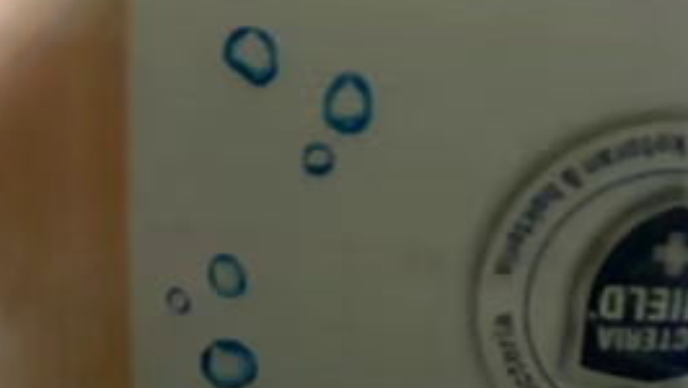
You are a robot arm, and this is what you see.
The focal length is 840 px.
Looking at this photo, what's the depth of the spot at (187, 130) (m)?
0.060 meters
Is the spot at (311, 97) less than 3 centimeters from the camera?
no
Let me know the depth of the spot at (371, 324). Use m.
0.063 meters
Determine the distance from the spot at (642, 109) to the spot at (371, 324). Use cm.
2.4 centimeters
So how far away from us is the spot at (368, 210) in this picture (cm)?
6.1 centimeters
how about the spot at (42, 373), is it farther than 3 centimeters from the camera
yes
